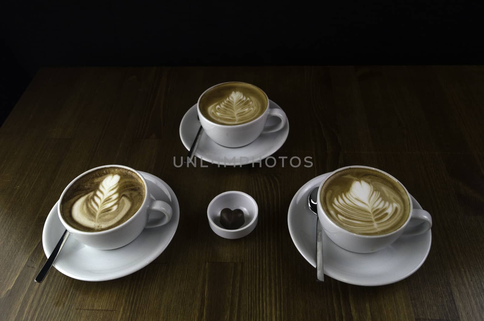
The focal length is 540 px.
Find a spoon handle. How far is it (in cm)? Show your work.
Location: (319, 252)
Endpoints: (318, 218), (321, 281)
Apparent size = sqrt((321 - 318)**2 + (281 - 218)**2) = 63 px
Actual size ~ 6.6 cm
Depth = focal length * actual size / apparent size = 540 * 6.6 / 63 = 56.6 cm
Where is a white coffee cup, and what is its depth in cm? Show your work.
Location: (372, 241)
Endpoints: (321, 224), (430, 226)
Apparent size = sqrt((430 - 321)**2 + (226 - 224)**2) = 109 px
Actual size ~ 11.4 cm
Depth = focal length * actual size / apparent size = 540 * 11.4 / 109 = 56.5 cm
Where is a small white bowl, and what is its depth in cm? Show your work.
Location: (233, 204)
Endpoints: (207, 215), (258, 211)
Apparent size = sqrt((258 - 207)**2 + (215 - 211)**2) = 51 px
Actual size ~ 6.0 cm
Depth = focal length * actual size / apparent size = 540 * 6.0 / 51 = 63.5 cm
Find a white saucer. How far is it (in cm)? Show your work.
Location: (351, 261)
Endpoints: (287, 223), (415, 271)
Apparent size = sqrt((415 - 287)**2 + (271 - 223)**2) = 137 px
Actual size ~ 14.5 cm
Depth = focal length * actual size / apparent size = 540 * 14.5 / 137 = 57.2 cm
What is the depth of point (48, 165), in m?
0.714
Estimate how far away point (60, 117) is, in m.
0.789
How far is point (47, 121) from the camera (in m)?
0.782
